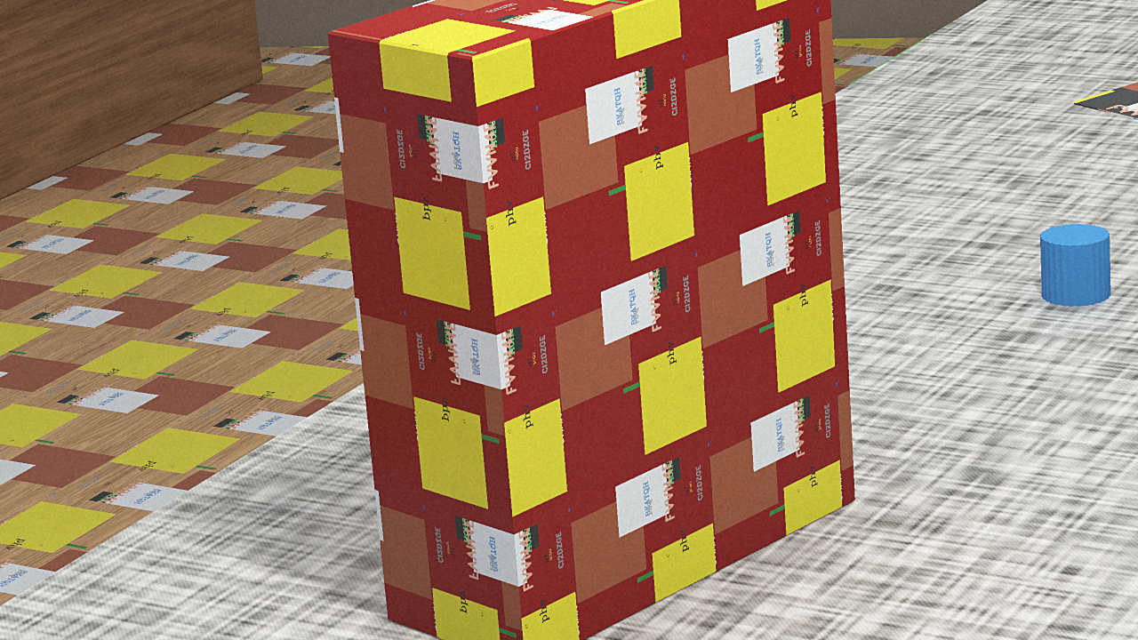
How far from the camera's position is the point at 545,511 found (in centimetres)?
100.7

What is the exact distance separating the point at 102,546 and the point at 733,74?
0.949 ft

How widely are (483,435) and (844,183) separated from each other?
1.683 ft

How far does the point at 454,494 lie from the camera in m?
1.014

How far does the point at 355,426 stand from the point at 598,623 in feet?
0.727

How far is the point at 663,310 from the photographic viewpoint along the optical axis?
3.381 feet

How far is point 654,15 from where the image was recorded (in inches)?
39.45

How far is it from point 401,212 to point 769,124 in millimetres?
136

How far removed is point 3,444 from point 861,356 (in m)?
1.956

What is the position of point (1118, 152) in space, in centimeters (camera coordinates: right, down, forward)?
(25.5, -7.8, 148.8)

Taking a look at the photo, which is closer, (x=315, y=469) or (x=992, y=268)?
(x=315, y=469)

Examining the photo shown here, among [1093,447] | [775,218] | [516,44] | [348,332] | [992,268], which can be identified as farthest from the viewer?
[348,332]

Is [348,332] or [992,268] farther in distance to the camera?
[348,332]

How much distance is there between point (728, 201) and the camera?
1044mm

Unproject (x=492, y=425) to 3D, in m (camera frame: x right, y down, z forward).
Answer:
(-0.024, 0.033, 0.991)

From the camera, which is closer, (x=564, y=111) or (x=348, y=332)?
(x=564, y=111)

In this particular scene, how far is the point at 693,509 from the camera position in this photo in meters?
1.060

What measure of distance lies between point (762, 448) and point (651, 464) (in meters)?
0.056

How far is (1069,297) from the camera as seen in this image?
1.294 meters

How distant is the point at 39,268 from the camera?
361.1 cm

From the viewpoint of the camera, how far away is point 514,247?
38.40 inches

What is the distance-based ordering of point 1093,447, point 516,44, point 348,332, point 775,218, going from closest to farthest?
point 516,44, point 775,218, point 1093,447, point 348,332

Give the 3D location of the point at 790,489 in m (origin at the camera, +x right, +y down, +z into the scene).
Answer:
(0.076, 0.058, 1.095)
